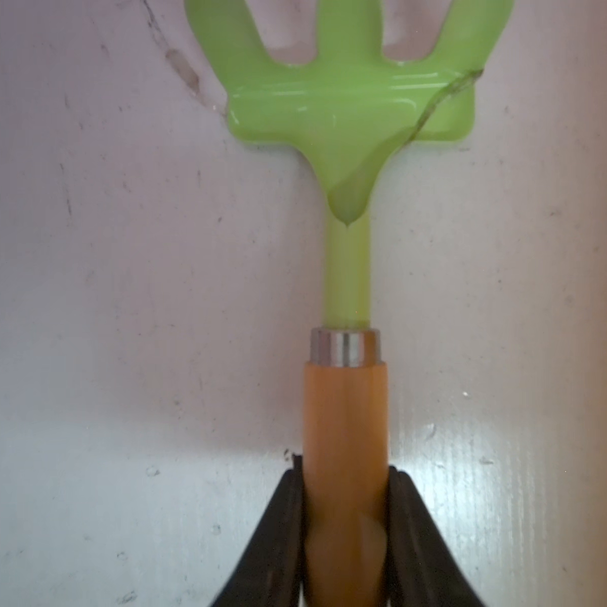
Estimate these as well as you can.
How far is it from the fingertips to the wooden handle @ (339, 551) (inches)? 0.8 inches
